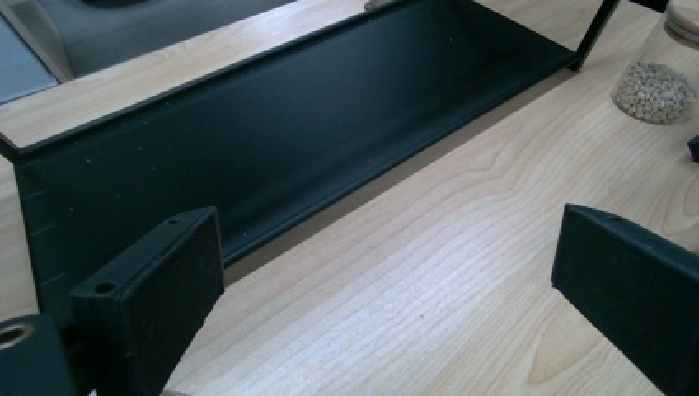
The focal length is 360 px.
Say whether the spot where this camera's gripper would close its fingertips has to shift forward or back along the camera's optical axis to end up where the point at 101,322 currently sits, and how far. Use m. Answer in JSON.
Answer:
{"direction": "back", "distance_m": 0.058}

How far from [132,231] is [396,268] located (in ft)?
0.62

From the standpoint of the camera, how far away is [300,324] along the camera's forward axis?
0.23 m

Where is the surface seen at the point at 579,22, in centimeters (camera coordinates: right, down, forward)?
(27.2, -20.8, 42.0)

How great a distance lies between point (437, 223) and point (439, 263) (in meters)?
0.03

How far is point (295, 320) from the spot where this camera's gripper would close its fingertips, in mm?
141

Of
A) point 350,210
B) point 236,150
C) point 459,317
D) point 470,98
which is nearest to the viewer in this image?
point 459,317

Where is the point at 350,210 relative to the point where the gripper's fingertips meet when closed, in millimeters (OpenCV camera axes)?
(-9, 2, 161)

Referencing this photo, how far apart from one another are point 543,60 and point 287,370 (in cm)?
36.1

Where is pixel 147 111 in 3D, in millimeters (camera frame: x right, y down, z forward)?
(-186, -80, 326)

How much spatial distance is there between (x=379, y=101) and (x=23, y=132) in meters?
0.34

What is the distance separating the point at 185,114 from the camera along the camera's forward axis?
32.2 cm

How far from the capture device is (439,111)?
1.038ft

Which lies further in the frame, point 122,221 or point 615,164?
point 615,164

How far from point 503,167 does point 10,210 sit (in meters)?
0.40

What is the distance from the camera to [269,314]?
9.05 inches

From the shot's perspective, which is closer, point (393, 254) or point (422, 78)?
point (393, 254)

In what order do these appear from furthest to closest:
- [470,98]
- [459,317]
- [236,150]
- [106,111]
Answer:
[106,111] > [470,98] > [236,150] > [459,317]

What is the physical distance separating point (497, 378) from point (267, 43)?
392mm

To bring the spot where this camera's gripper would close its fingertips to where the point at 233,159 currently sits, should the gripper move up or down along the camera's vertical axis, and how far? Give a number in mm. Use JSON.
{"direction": "up", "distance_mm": 39}

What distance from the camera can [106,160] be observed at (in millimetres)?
293

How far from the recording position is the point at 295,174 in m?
0.28

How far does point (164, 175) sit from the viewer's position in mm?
282

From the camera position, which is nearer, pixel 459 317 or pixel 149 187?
pixel 459 317

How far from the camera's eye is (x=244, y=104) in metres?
0.33

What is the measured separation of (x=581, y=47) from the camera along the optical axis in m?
0.35

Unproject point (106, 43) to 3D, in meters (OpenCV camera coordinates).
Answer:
(-0.979, -0.621, 1.426)
